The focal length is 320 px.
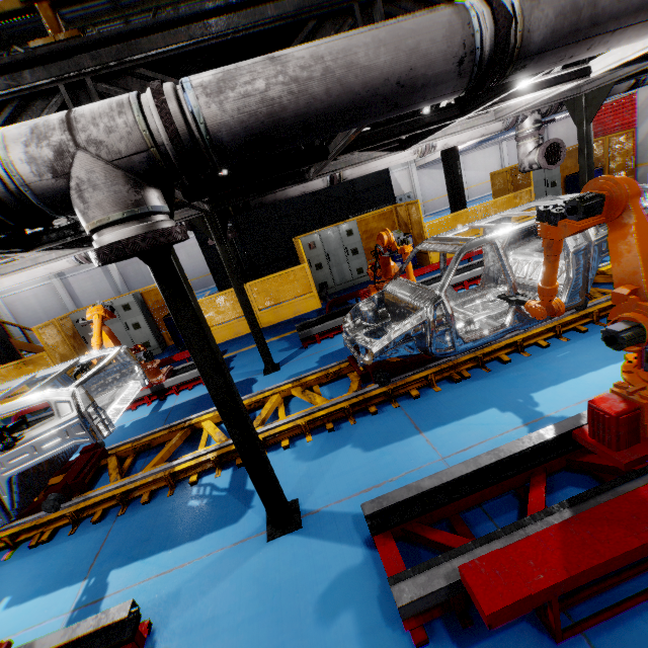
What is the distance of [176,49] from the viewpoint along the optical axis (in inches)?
82.7

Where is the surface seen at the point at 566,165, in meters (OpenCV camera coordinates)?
(9.71, -6.34, 12.97)

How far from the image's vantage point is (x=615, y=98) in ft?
69.8

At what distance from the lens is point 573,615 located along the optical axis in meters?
2.06

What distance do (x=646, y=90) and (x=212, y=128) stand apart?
1510cm

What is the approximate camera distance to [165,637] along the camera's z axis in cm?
267

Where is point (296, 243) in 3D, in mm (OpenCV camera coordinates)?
(-969, -2801, 11273)

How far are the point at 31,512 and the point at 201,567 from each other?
300cm

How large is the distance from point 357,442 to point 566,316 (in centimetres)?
377

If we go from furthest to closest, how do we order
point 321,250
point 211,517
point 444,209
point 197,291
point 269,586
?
point 444,209
point 197,291
point 321,250
point 211,517
point 269,586

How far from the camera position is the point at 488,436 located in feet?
11.7

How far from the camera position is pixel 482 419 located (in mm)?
3846

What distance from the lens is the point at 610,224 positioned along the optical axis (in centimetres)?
296

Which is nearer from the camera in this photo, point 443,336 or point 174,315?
point 174,315

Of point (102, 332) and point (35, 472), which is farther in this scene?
point (102, 332)

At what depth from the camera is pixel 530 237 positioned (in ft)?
20.2

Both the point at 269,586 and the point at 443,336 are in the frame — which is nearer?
the point at 269,586

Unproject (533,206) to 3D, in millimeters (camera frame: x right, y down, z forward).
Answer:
(3665, -2068, 5680)

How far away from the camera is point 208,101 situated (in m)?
1.77

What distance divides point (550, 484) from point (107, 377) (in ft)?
20.3

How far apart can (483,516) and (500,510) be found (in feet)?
0.52

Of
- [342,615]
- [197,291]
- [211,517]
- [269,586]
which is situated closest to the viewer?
[342,615]

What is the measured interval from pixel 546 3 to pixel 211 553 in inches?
201
